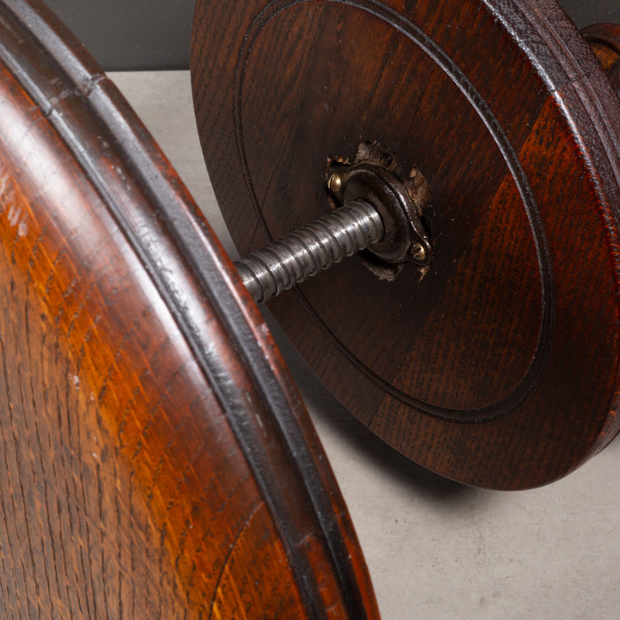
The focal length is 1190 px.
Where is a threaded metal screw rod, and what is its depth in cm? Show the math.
Location: (311, 249)
Edges: (244, 284), (379, 215)
Apparent size = √((379 − 244)² + (284 − 215)²) = 152 px
Actual size ≈ 8.7 cm
Depth = focal length × actual size ÷ apparent size = 1190 × 8.7 ÷ 152 = 68.1 cm
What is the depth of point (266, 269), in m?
0.673
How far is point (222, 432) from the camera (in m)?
0.450
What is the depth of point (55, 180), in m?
0.455
